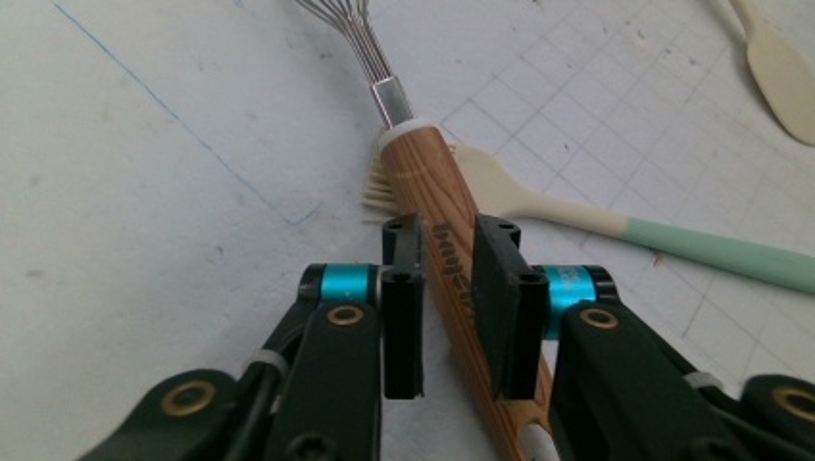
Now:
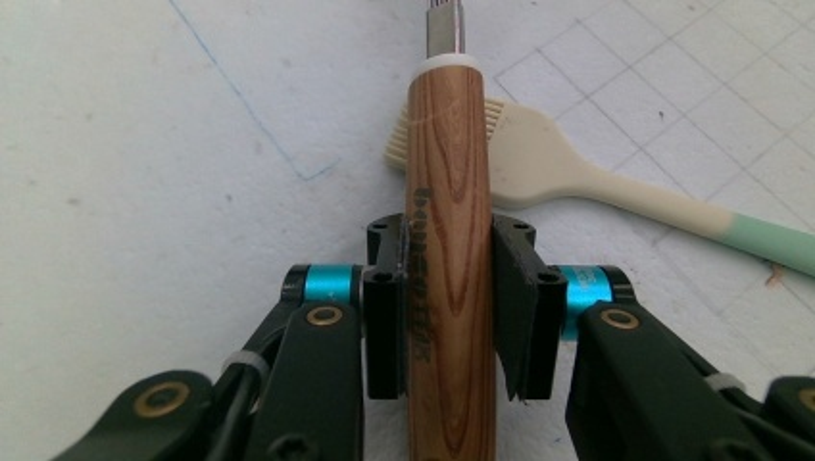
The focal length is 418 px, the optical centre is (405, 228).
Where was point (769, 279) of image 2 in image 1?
[655, 261]
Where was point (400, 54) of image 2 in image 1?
[358, 106]
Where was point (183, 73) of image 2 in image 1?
[143, 130]
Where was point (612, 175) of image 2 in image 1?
[544, 197]
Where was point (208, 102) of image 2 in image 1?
[177, 158]
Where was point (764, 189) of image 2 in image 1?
[640, 197]
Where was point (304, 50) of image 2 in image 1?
[267, 104]
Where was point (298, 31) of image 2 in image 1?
[258, 86]
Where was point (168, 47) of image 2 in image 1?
[119, 103]
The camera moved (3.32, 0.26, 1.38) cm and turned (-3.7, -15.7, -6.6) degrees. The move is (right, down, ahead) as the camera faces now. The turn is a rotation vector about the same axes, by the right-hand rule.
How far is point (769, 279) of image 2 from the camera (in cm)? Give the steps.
Match in image 1: (655, 261)
Lens distortion: small
With the camera's turn undone = (655, 261) rotated by (3.7, 15.7, 6.6) degrees = (838, 282)
Shift in x = 838 - 769 = 69 px
Pixels from centre = 838 - 405 = 433 px
Depth = (focal length × move right - pixels from centre × move ahead) / shift = (418 × 3.32 - 433 × 1.38) / 69 = (1387.76 - 597.54) / 69 = 790.22 / 69 = 11.5 cm
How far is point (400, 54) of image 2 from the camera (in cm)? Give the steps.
Match in image 1: (358, 106)
Lens distortion: small
With the camera's turn undone = (358, 106) rotated by (3.7, 15.7, 6.6) degrees = (490, 76)
Shift in x = 490 - 400 = 90 px
Pixels from centre = 490 - 405 = 85 px
Depth = (focal length × move right - pixels from centre × move ahead) / shift = (418 × 3.32 - 85 × 1.38) / 90 = (1387.76 - 117.3) / 90 = 1270.46 / 90 = 14.1 cm
